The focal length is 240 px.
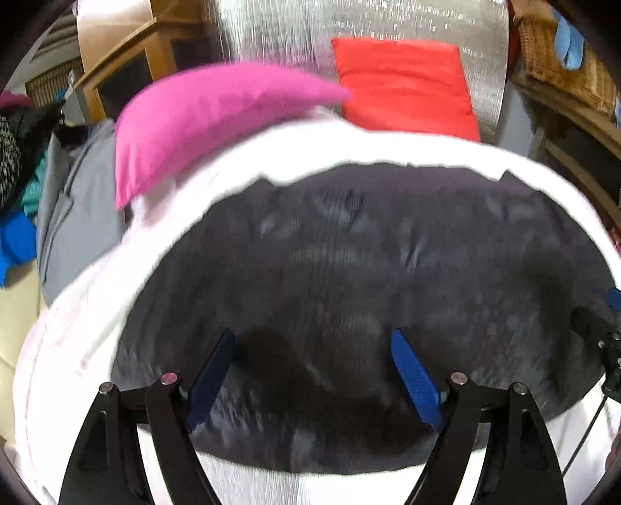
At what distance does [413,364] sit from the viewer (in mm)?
85

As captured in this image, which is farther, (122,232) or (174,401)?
(122,232)

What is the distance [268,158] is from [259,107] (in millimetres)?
83

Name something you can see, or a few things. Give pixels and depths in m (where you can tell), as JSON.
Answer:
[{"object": "white bed cover", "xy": [89, 318]}, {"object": "pink pillow", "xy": [209, 113], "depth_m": 0.247}, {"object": "dark grey quilted jacket", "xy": [369, 280]}, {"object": "red pillow", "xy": [403, 85], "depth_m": 0.436}]

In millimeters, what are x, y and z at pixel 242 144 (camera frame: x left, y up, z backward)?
(114, 203, -352)

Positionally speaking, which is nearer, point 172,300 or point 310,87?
point 172,300

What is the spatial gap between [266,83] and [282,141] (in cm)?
10.2

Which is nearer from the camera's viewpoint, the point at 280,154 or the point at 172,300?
the point at 172,300

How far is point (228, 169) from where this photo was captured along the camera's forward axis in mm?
338

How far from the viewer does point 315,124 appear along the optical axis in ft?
1.23

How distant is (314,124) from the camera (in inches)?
14.70

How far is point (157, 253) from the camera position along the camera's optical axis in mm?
286

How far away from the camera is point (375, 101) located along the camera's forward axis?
0.46m

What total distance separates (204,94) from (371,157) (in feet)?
0.91

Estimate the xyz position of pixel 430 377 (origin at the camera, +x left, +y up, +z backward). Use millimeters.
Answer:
(-44, -41, -71)

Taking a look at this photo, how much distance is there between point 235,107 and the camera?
258 mm

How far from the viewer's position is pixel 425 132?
1.481ft

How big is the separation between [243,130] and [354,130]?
0.22 metres
